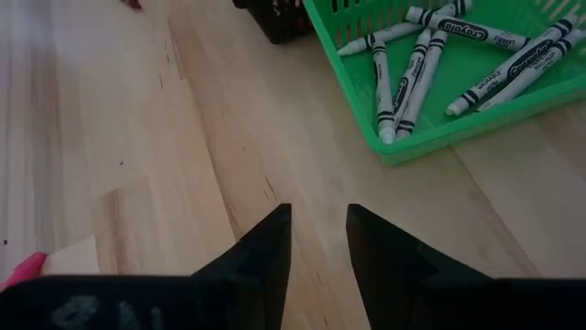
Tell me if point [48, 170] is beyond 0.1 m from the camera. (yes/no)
yes

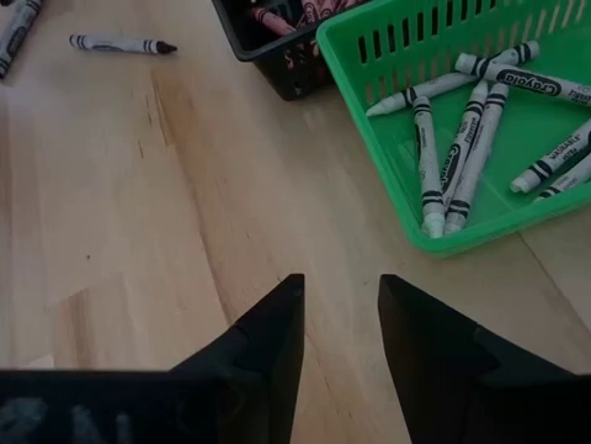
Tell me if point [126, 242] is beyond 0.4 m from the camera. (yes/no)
no

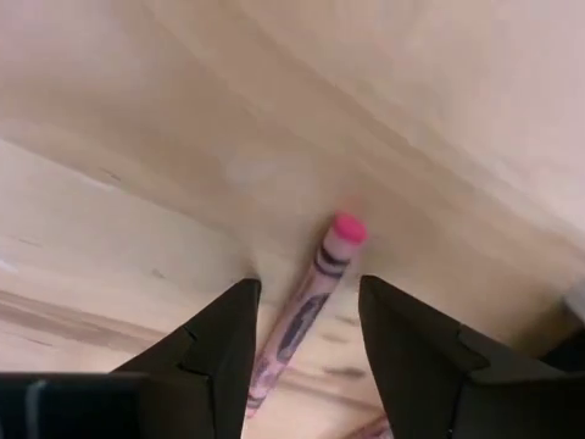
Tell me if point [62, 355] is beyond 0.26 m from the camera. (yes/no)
no

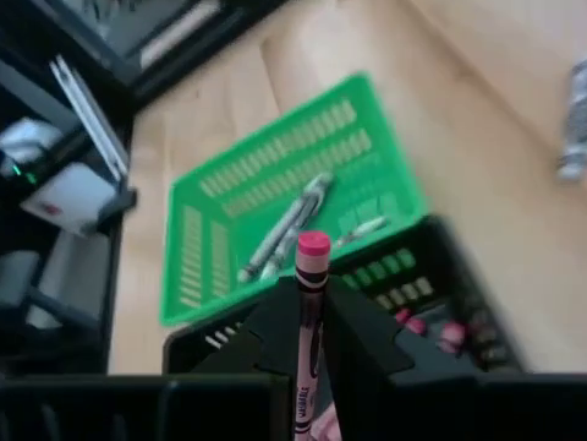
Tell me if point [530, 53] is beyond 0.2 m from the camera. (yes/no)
yes

